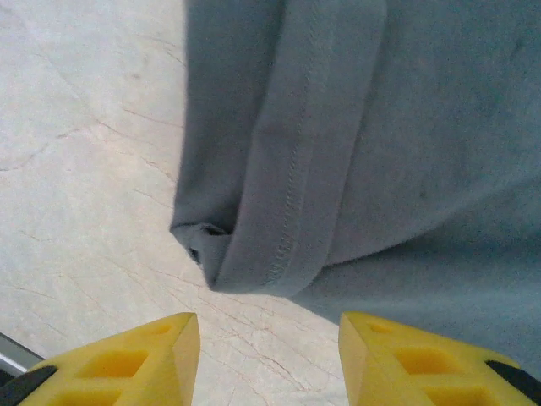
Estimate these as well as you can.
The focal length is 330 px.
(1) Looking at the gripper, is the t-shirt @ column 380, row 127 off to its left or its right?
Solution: right
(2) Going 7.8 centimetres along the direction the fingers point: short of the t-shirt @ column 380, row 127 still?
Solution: nope
